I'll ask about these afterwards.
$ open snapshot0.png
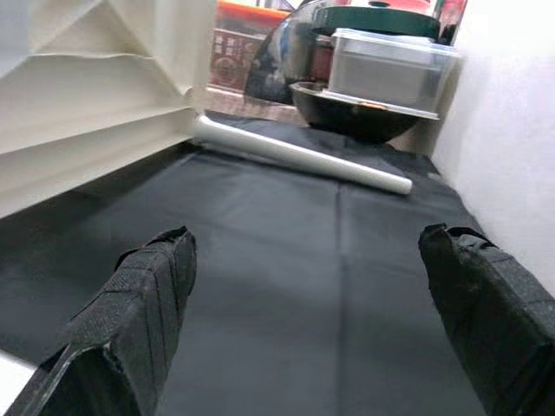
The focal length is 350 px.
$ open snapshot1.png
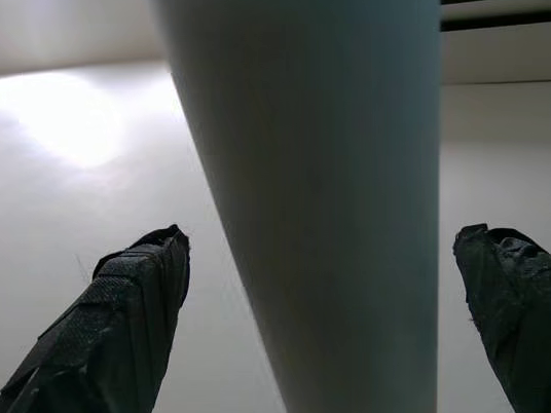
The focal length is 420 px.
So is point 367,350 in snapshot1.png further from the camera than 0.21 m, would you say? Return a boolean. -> false
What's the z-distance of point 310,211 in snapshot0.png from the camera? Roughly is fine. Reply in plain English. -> The estimated depth of point 310,211 in snapshot0.png from the camera is 0.50 m.
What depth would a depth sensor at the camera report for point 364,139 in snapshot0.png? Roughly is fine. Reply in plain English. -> In camera coordinates, point 364,139 in snapshot0.png has a depth of 0.91 m.
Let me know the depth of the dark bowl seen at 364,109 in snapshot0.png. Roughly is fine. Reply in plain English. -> The distance between the camera and the dark bowl seen at 364,109 in snapshot0.png comes out to 0.83 m.
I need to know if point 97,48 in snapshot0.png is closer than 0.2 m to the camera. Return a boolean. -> false
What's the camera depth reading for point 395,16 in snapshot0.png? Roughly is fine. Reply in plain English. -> The camera depth at point 395,16 in snapshot0.png is 0.83 m.
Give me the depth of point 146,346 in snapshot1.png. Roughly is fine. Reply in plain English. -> The camera sees point 146,346 in snapshot1.png at a depth of 0.08 m.
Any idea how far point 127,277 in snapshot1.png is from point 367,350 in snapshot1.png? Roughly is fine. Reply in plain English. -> The 3D distance between point 127,277 in snapshot1.png and point 367,350 in snapshot1.png comes to 0.05 m.
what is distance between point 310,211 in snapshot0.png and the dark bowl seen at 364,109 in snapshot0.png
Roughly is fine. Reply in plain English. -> Point 310,211 in snapshot0.png and the dark bowl seen at 364,109 in snapshot0.png sit about 0.44 m from each other.
